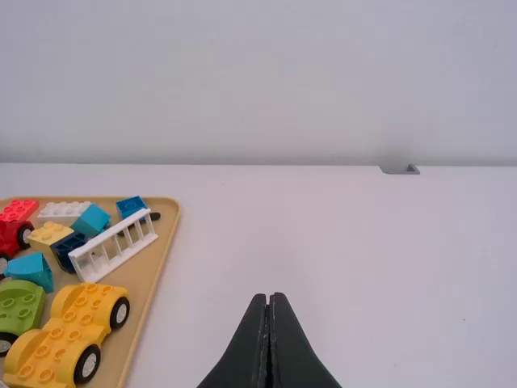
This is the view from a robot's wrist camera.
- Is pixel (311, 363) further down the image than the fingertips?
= yes
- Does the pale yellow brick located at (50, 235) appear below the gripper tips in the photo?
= no
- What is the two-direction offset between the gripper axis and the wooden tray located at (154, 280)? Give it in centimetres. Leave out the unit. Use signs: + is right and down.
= [-11.6, 15.0]
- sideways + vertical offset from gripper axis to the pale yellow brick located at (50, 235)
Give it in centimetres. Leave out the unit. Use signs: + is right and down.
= [-24.9, 12.6]
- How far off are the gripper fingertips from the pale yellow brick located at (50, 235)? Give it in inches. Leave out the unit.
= 14.4
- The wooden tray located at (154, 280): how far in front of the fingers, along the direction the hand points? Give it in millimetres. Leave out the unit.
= 187
